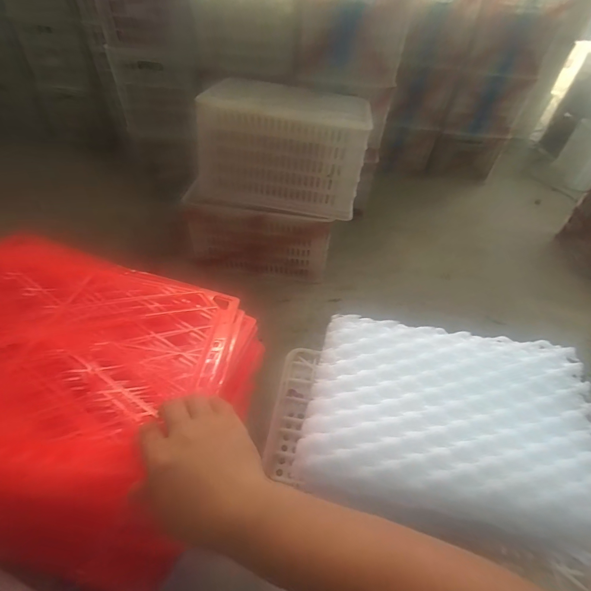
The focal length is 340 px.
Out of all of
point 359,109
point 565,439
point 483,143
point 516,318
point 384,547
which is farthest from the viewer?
point 483,143

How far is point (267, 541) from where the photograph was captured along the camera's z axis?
0.21m

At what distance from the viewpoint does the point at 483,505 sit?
1.256 feet

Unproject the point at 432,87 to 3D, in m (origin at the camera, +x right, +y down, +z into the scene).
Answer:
(0.784, -1.193, 1.930)

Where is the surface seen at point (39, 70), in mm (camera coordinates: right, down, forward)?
(-1494, -1318, 1968)

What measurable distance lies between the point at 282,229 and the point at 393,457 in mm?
956

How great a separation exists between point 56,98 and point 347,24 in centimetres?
189.2

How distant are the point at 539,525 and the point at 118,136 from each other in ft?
9.14

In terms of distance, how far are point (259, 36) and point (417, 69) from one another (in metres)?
0.98

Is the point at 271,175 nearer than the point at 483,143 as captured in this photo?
Yes

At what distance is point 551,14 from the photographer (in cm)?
167.6

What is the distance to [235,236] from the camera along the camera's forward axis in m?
1.29

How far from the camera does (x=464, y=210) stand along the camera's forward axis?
6.696ft

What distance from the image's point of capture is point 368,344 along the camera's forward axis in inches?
20.77

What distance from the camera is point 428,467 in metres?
0.40

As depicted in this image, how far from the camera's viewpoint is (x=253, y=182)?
1135 millimetres

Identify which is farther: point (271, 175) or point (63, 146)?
point (63, 146)

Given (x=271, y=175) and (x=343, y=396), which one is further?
(x=271, y=175)

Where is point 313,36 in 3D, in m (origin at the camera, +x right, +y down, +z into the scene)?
(0.070, -1.011, 1.315)

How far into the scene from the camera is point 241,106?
1.00 metres

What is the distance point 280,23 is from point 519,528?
5.383 ft

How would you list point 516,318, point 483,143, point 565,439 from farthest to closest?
point 483,143 → point 516,318 → point 565,439

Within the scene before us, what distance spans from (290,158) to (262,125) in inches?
4.95
